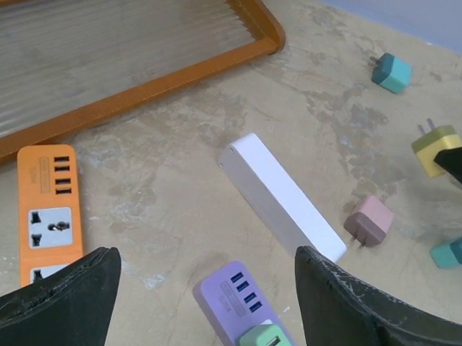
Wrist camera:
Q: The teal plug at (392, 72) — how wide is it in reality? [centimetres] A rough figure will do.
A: I'd put it at 5 centimetres.
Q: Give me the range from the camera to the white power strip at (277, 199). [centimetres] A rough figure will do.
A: Estimated at 36 centimetres.
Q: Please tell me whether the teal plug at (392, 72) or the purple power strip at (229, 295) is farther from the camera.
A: The teal plug, it's more distant.
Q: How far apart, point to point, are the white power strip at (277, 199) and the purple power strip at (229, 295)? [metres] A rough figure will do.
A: That's roughly 0.10 metres.
